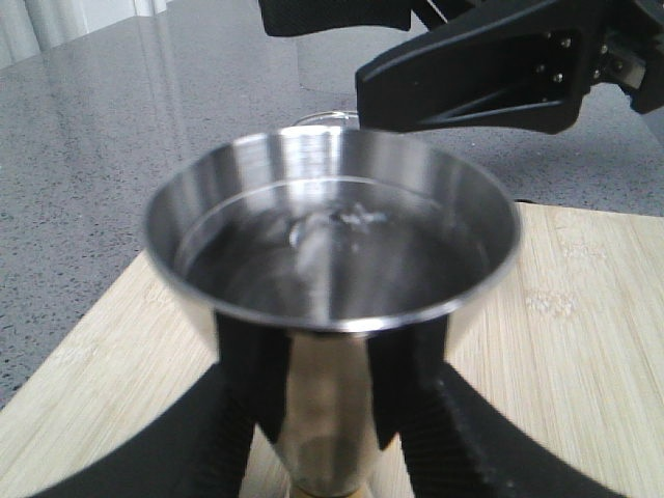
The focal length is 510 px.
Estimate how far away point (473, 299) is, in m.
0.061
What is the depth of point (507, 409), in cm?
17.7
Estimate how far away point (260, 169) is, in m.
0.092
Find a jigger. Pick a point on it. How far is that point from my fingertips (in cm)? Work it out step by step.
Where the fingertips would meet: pixel (330, 373), depth ≈ 11.6 cm
Jigger: pixel (330, 253), depth ≈ 9.7 cm
Forward = object depth - fingertip depth = 9.7 - 11.6 = -1.9 cm
Right of the fingertips ≈ 0.0 cm
Down from the fingertips ≈ -2.8 cm
Straight-line distance = √(forward² + right² + down²) = √((-1.9)² + 0.0² + (-2.8)²) = 3.4 cm
